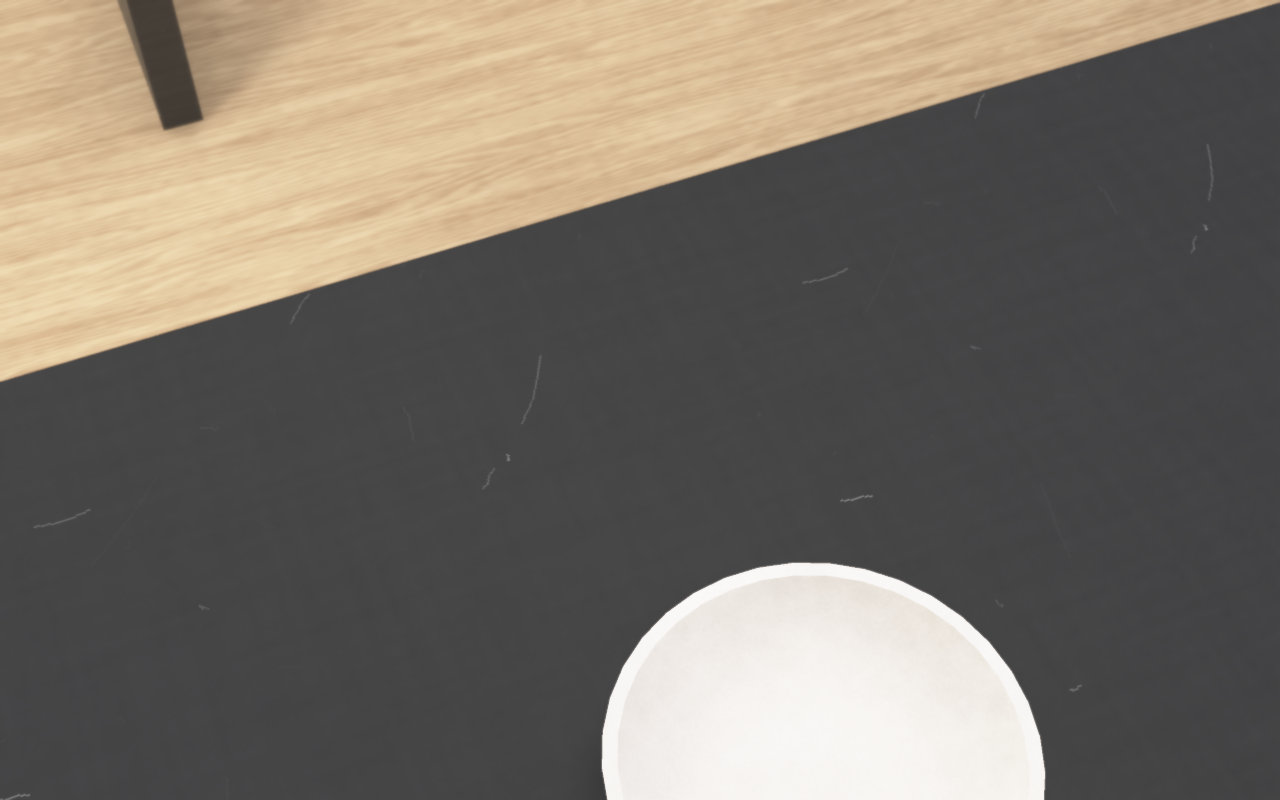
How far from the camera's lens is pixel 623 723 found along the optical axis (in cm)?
34.4

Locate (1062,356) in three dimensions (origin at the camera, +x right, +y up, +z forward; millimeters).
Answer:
(104, 11, 427)

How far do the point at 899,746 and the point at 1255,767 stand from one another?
0.247 feet

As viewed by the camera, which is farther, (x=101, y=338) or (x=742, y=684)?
(x=101, y=338)

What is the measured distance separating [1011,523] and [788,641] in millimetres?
66

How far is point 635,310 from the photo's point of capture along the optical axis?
0.434 metres

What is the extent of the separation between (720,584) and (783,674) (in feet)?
0.082

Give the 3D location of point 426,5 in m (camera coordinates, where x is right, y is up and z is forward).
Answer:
(-0.192, 0.356, 1.562)

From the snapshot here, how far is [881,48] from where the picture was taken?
5.039 ft

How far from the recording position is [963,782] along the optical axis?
0.351 metres

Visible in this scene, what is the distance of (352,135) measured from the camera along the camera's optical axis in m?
1.462

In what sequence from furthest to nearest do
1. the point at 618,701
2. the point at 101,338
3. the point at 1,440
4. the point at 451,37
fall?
the point at 451,37 > the point at 101,338 > the point at 1,440 > the point at 618,701

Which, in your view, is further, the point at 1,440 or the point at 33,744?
the point at 1,440

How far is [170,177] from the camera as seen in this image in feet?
4.693

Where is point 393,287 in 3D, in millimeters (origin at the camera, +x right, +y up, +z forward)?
(-62, 28, 438)

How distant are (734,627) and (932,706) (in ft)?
0.145

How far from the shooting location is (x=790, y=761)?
1.173 ft

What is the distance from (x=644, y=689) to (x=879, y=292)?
13.6 cm

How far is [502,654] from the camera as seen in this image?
1.233 feet

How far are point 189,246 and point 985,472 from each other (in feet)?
3.554

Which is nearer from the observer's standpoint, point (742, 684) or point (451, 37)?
point (742, 684)

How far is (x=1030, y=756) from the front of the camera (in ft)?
1.113

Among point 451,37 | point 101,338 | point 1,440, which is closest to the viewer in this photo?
point 1,440
